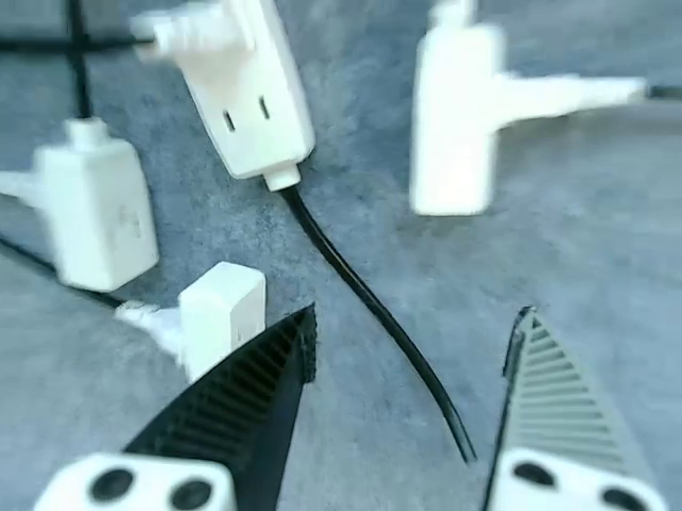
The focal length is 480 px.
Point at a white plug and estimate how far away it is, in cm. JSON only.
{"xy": [86, 185], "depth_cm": 15.4}
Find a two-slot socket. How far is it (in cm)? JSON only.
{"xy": [261, 100], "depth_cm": 14.3}
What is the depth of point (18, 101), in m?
0.174
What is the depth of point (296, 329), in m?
0.122
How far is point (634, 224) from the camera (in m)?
0.162
